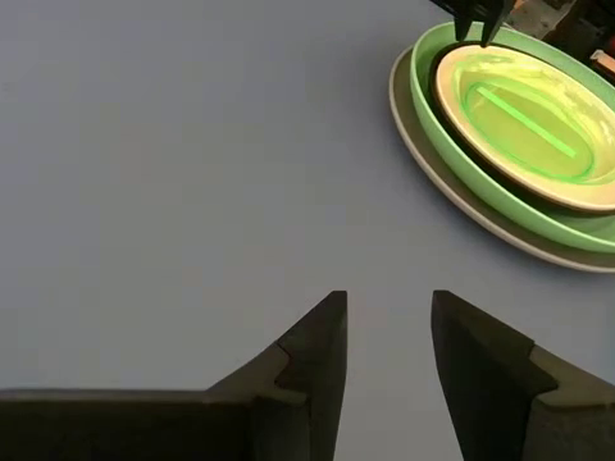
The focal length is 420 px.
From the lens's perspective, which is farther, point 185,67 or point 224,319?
point 185,67

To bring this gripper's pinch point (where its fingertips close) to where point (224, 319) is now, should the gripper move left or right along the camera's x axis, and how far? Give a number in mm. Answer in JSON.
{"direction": "left", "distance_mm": 61}

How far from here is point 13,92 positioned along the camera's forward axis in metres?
0.255

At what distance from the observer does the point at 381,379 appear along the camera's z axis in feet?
0.668

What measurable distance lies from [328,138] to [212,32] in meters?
0.133

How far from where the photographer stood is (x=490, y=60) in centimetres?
35.3

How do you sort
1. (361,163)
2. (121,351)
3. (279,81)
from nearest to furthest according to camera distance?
(121,351)
(361,163)
(279,81)

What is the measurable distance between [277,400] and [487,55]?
39.2 cm

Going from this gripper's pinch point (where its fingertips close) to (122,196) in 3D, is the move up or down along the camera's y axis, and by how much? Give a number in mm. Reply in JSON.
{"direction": "up", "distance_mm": 38}

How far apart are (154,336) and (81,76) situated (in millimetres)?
181

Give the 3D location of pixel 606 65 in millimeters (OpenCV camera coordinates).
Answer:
(341, -188, 439)

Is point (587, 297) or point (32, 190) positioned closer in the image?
point (32, 190)

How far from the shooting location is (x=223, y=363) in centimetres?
19.3

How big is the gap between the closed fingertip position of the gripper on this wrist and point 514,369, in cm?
4.7

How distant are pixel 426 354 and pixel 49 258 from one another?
0.628ft

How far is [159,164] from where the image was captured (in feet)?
0.817

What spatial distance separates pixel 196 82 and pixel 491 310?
9.74 inches

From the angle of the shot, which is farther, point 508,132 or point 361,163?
point 508,132

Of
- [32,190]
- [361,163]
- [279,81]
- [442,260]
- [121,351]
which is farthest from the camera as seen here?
[279,81]

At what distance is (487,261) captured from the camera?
0.263 metres

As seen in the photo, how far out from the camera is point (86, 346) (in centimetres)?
18.6

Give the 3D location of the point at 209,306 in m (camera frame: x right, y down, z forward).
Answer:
(-0.047, 0.037, 0.207)

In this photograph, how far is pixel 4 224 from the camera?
0.688 feet

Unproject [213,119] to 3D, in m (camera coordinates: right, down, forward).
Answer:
(-0.061, -0.072, 0.279)

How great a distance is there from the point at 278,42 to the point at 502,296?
0.263 m

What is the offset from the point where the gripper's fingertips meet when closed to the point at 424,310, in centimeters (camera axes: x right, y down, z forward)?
(4.6, 2.6, 12.4)

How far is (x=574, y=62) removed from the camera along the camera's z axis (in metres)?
0.371
